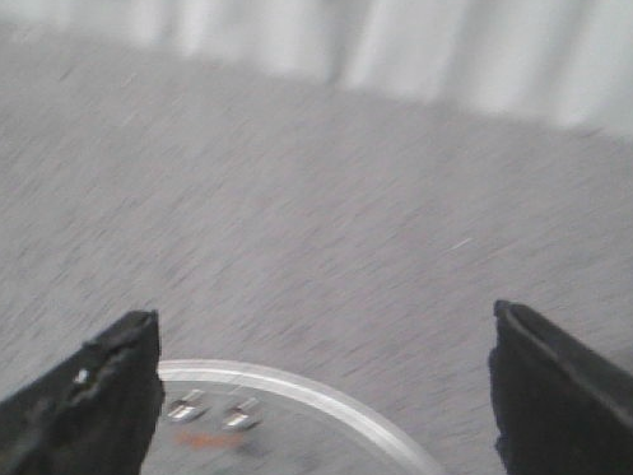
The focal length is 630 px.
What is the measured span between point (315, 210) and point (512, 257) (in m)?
0.131

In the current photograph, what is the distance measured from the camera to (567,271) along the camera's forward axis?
400mm

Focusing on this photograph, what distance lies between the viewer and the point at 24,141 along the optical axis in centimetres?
44.3

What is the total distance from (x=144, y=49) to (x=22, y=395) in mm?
562

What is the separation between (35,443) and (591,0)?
52.5cm

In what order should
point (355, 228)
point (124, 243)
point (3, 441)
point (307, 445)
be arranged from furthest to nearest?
point (355, 228) > point (124, 243) > point (307, 445) > point (3, 441)

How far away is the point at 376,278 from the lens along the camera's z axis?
0.369 m

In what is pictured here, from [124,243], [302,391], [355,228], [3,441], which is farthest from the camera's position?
[355,228]

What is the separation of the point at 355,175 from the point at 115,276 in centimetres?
19.6

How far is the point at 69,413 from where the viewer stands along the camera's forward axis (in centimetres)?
7.9

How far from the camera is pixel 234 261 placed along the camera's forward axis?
0.365 meters

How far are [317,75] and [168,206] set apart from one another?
229 mm

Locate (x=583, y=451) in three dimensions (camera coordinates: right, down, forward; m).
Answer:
(0.034, 0.027, 0.082)

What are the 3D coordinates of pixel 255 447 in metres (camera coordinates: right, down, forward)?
(-0.025, 0.087, 0.267)

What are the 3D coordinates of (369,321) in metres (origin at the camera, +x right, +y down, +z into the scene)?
(0.029, 0.045, 0.338)

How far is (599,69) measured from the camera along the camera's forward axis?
0.507 m

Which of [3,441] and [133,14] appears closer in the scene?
[3,441]

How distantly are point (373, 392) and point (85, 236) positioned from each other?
18.9 cm

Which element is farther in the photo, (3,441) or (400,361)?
(400,361)

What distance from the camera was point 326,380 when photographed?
0.301 metres

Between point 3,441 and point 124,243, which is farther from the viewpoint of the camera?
point 124,243

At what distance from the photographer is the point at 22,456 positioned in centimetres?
6.7

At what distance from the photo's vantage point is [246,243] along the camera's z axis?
14.98 inches
